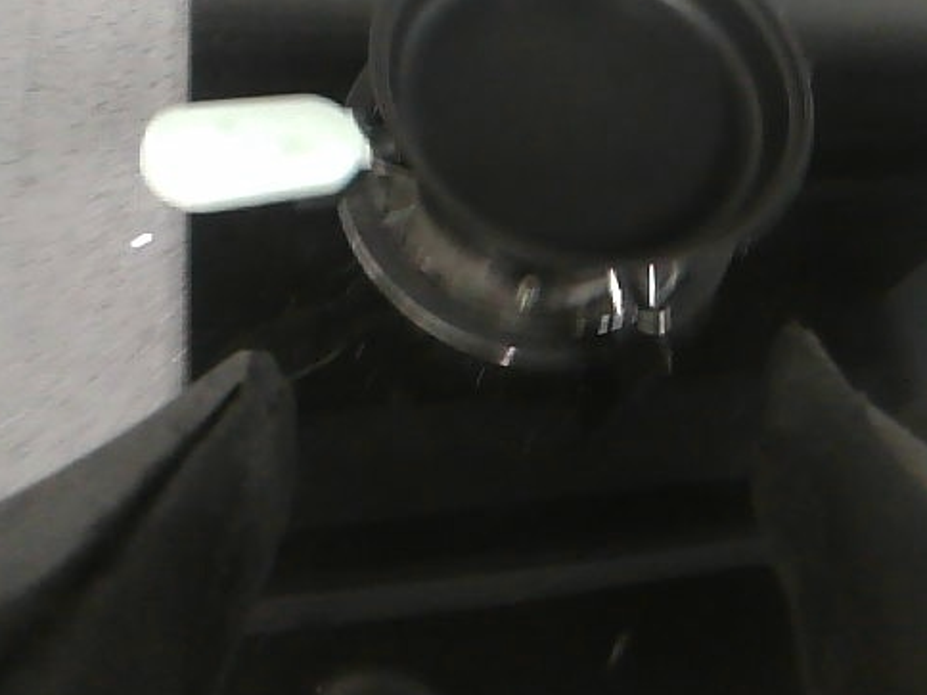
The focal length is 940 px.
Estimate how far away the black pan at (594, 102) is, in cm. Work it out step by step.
True span: about 16.2 cm
Edges: (379, 107), (800, 59)
Span in pixels = sqrt((800 - 379)^2 + (107 - 59)^2) = 424 px
Distance from the camera = focal length * true span / span in pixels = 940 * 16.2 / 424 = 35.9 cm
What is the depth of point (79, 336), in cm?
34.8
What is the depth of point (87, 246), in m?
0.364
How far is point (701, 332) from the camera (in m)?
0.403
